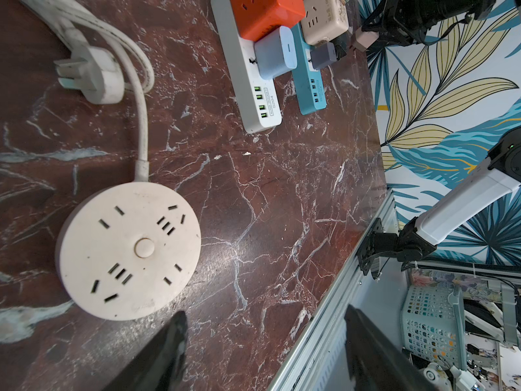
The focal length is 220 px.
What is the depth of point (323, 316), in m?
0.425
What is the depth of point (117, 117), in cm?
19.0
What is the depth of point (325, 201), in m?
0.462
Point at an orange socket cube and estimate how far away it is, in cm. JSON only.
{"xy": [260, 15], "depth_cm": 23.7}
